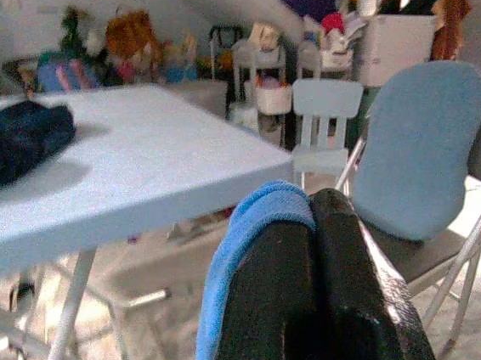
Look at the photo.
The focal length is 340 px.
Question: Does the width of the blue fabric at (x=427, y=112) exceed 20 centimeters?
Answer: Yes.

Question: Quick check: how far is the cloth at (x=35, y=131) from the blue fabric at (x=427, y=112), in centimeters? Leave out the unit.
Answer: 80.6

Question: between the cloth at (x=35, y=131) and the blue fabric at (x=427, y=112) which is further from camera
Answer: blue fabric

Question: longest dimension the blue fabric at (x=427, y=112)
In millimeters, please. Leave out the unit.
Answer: 450

